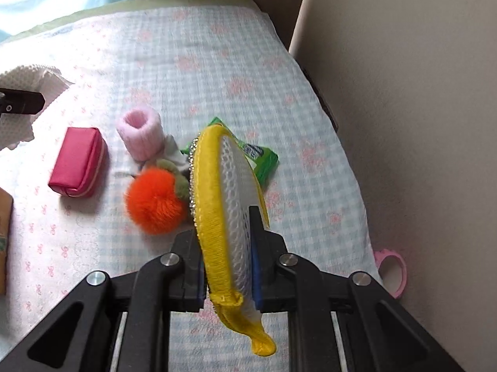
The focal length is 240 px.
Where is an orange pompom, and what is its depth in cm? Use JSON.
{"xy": [152, 204], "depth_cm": 23.9}
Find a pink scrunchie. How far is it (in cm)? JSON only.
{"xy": [139, 127], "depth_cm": 31.2}
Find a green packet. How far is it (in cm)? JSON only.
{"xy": [264, 159], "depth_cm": 30.7}
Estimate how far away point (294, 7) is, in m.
0.665
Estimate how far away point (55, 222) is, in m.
0.268
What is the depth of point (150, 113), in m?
0.307
